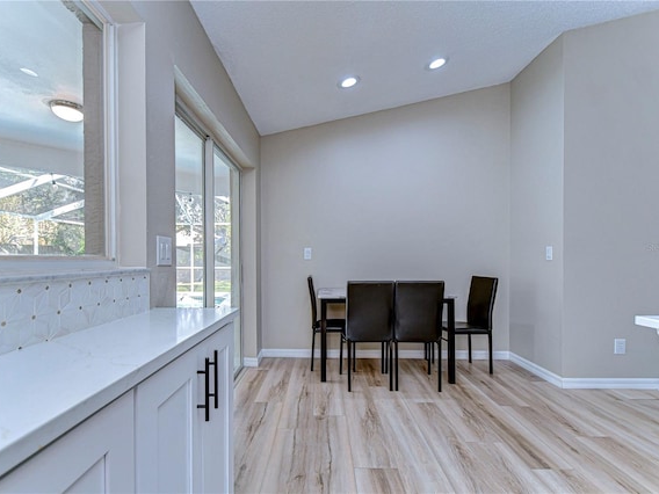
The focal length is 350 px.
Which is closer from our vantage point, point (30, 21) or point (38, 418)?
point (38, 418)

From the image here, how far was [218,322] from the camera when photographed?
109cm

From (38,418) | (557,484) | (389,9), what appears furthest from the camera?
(389,9)

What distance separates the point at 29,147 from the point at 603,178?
12.0ft

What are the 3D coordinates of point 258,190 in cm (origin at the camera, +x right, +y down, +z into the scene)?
(-74, -58, 358)

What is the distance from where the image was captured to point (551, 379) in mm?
3049

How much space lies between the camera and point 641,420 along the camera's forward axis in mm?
2355

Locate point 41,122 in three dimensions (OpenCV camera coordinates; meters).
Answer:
(-0.84, -0.36, 0.99)

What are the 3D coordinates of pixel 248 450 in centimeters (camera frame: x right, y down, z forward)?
(-44, 111, 190)

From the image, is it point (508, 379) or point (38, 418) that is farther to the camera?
point (508, 379)

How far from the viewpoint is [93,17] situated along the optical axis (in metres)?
1.21

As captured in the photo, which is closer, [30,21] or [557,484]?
[30,21]

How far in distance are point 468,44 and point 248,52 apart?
68.3 inches

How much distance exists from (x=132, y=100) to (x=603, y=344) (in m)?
3.64

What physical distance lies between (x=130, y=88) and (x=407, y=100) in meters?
2.96

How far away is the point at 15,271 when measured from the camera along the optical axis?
2.68 ft

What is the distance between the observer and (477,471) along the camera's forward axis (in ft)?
5.78

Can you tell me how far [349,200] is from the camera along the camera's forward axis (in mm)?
3788

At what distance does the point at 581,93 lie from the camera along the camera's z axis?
2958 mm

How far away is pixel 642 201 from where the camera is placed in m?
2.94

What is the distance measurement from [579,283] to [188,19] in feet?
10.8

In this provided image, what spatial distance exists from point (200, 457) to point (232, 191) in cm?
254

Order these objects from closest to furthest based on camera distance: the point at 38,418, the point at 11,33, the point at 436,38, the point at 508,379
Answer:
1. the point at 38,418
2. the point at 11,33
3. the point at 436,38
4. the point at 508,379
